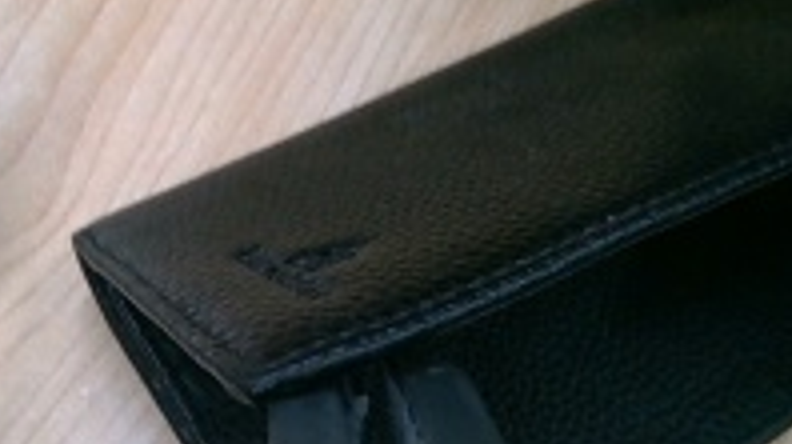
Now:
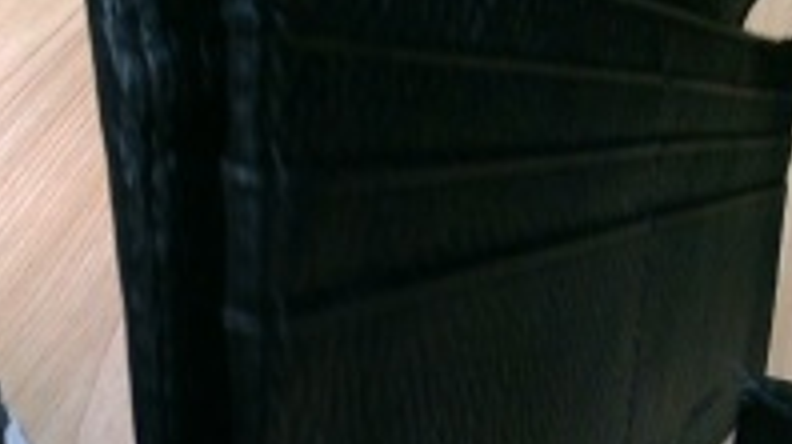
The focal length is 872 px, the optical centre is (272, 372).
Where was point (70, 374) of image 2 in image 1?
out of view
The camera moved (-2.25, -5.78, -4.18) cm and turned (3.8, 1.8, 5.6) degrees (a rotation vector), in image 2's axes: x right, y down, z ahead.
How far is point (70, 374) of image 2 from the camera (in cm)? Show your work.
Same point in image 1: out of view, so can't triangulate
Depth ≈ 24.8 cm
